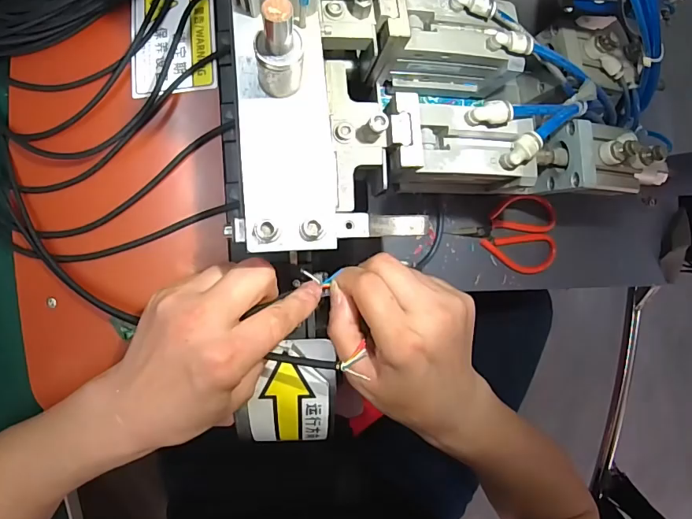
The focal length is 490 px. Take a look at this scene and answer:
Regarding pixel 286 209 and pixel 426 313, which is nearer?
pixel 286 209

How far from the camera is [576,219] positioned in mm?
445

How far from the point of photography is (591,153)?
28.4 cm

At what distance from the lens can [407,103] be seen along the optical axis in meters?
0.244

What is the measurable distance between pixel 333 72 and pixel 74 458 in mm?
256

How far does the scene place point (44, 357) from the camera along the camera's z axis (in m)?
0.275

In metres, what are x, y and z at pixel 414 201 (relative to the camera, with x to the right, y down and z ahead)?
(0.062, -0.052, 0.431)

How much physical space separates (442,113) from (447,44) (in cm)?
4.5

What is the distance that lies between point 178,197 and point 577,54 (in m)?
0.279

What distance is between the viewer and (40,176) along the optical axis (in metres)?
0.266

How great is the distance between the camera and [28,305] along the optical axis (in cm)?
27.4

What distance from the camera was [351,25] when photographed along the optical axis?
250mm

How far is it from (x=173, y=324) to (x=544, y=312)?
1.819 feet

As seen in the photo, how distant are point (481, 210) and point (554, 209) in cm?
8.0

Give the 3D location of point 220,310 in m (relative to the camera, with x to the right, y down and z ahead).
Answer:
(-0.059, 0.024, 0.223)

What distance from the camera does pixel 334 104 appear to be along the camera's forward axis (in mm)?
253

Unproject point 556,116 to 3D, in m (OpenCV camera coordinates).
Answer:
(0.130, -0.088, 0.266)

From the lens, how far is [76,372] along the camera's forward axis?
0.914ft

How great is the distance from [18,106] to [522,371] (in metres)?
0.618
